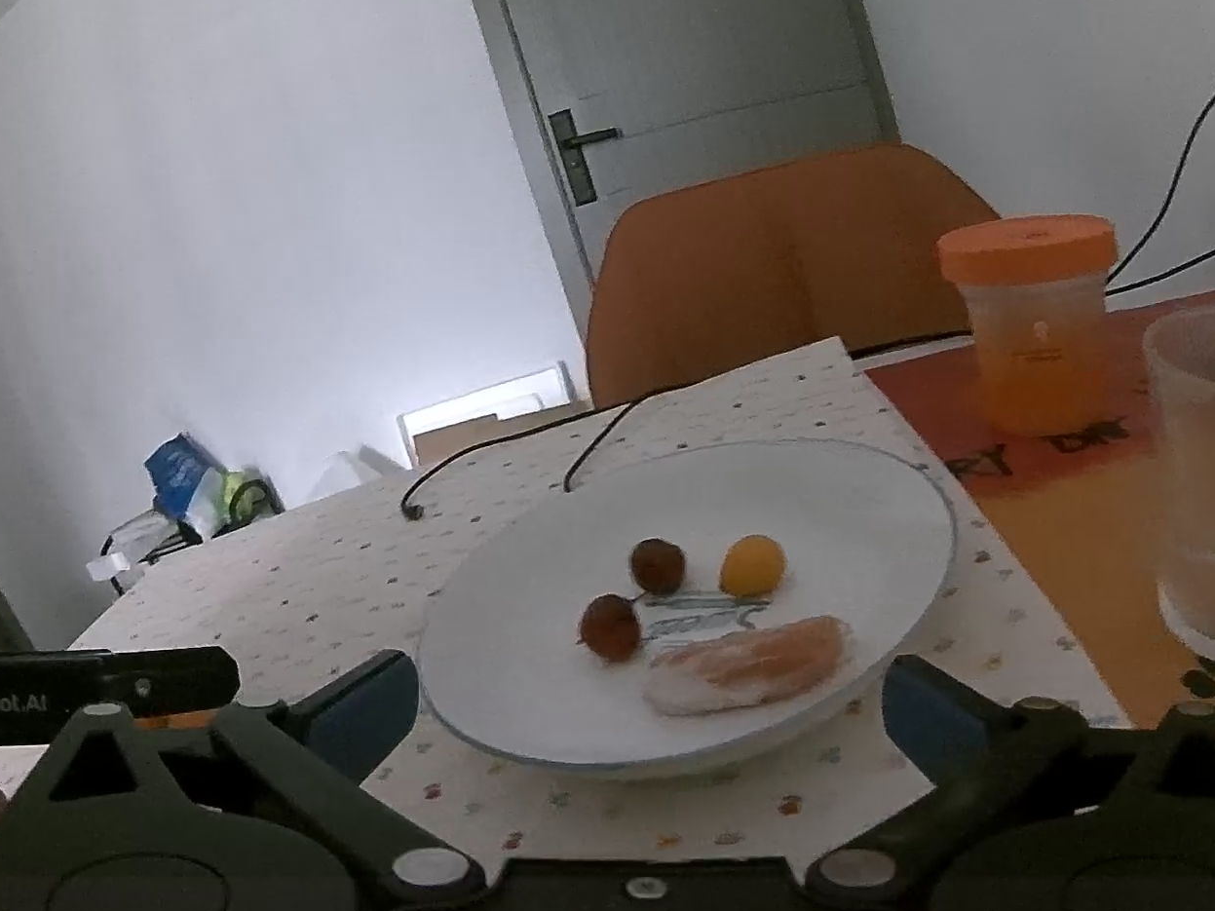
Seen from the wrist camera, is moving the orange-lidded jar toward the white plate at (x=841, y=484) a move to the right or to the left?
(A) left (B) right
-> A
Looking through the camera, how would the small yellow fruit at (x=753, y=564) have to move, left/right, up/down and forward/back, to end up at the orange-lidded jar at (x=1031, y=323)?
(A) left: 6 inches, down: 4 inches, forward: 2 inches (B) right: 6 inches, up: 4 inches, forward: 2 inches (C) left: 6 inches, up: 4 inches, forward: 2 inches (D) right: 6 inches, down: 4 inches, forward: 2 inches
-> B
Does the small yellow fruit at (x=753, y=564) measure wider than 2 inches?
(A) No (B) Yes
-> A
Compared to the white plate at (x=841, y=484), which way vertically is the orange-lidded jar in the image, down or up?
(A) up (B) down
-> A
